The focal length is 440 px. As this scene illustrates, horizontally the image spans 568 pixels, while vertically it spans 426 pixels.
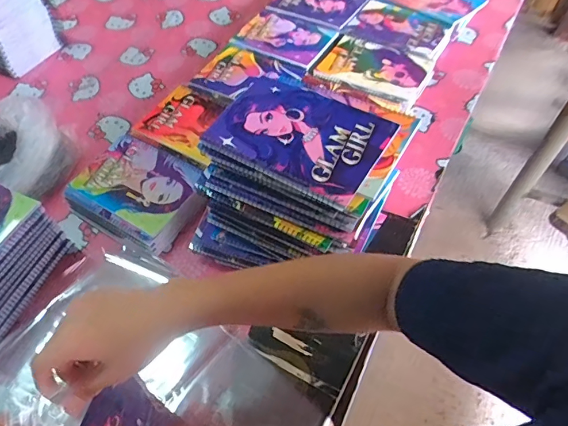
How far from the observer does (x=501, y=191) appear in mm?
2228

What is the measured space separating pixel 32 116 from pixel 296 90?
49.6 centimetres

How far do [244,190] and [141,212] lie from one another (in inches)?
8.89

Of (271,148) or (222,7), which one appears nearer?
(271,148)

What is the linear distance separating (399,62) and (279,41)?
0.269 metres

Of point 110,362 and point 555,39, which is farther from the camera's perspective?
point 555,39

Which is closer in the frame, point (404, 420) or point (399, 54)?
point (399, 54)

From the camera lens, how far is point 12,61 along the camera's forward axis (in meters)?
0.920

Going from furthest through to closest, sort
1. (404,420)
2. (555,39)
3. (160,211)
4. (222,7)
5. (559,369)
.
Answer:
1. (555,39)
2. (404,420)
3. (222,7)
4. (160,211)
5. (559,369)

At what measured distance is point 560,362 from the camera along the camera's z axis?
30.6 cm

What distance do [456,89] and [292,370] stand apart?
71.1 centimetres

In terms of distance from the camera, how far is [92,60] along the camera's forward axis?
102.1 cm

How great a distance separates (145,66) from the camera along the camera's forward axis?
0.999 m

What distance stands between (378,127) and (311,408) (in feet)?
1.193

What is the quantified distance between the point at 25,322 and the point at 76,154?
0.327m

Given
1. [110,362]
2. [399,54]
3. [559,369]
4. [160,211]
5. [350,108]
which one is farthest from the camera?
[399,54]

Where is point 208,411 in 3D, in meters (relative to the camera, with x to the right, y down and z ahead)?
(-0.099, 0.256, 0.566)

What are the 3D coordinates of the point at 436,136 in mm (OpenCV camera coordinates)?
(291, -150, 889)

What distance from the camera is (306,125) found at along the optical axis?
547 millimetres

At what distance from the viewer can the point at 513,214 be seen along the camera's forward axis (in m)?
2.017

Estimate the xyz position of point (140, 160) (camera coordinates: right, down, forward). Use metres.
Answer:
(-0.256, -0.093, 0.748)

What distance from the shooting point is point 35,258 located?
0.626 m

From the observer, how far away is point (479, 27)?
3.777 feet
